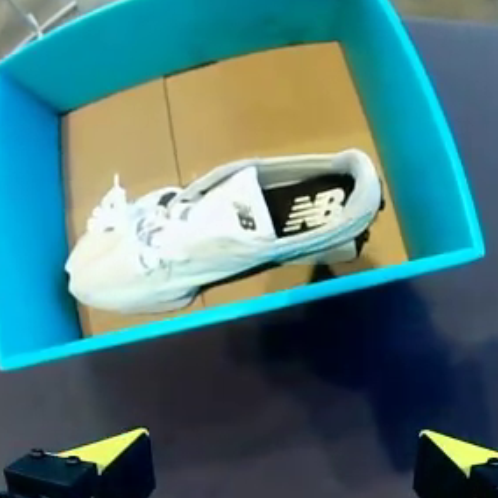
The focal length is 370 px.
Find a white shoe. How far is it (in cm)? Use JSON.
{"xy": [220, 232], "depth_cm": 25.4}
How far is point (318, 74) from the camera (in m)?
0.358
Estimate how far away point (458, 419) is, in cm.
36.4
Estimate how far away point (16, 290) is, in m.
0.257
